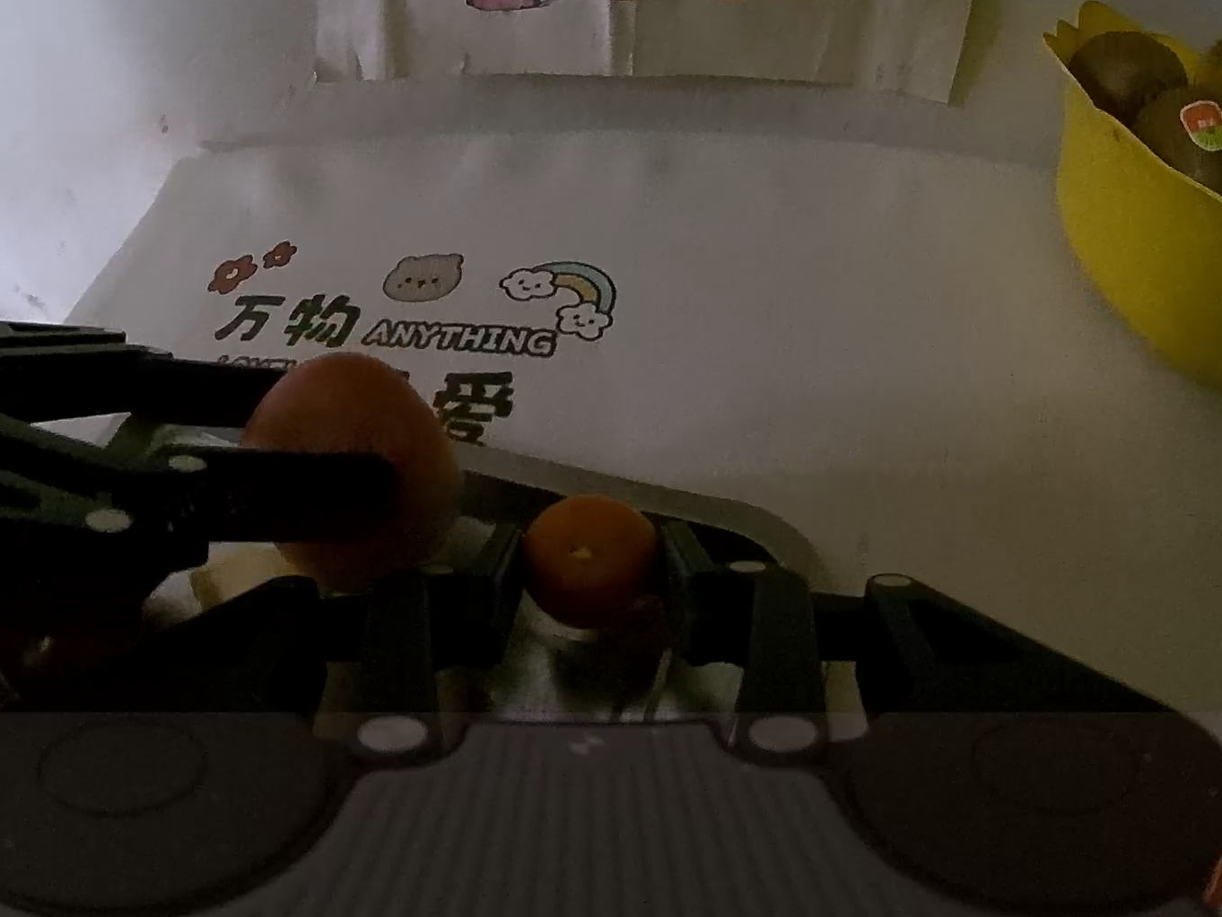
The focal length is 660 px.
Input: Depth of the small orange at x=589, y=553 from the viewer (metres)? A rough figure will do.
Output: It's 0.13m away.
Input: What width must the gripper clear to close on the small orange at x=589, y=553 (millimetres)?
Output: Maybe 26mm.
